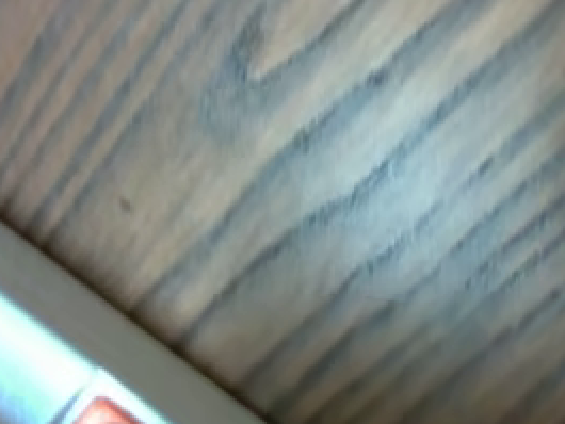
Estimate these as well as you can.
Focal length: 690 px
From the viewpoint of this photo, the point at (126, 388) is 11 cm away.
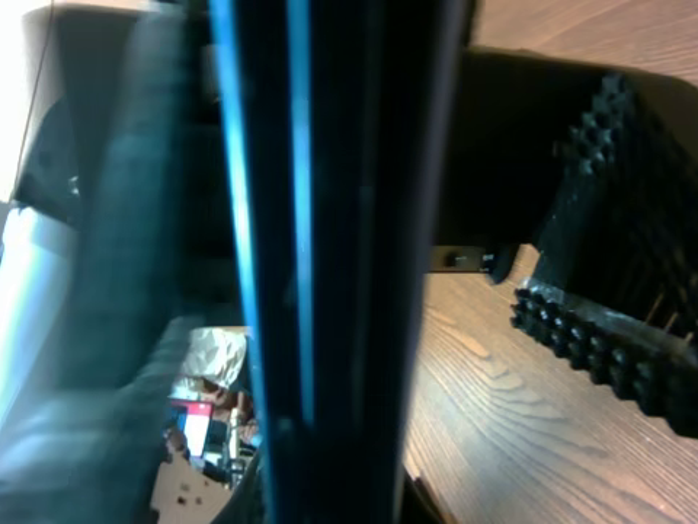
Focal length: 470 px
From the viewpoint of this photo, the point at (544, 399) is 43 cm away.
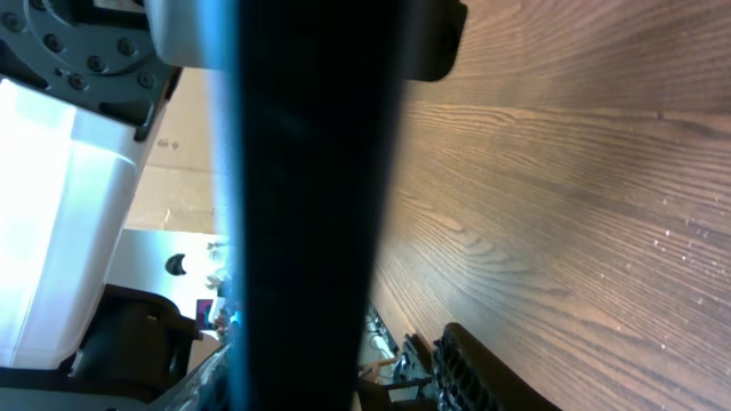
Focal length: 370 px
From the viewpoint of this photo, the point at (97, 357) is 29 cm away.
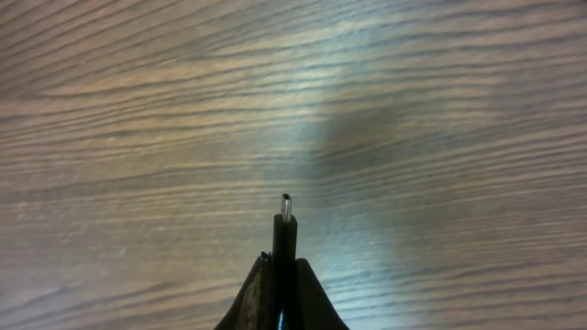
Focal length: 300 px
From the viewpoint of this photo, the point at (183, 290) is 24 cm away.
